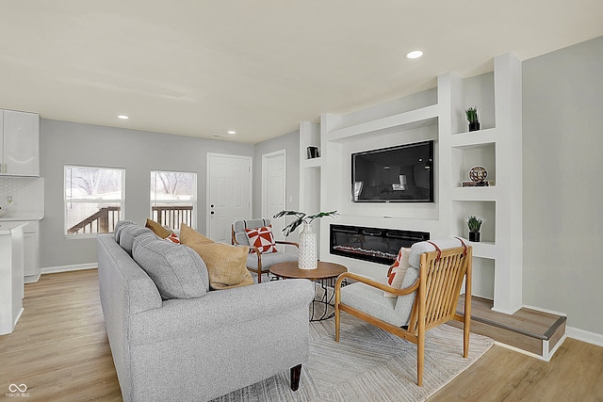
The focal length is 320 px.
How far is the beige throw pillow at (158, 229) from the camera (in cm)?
309.4
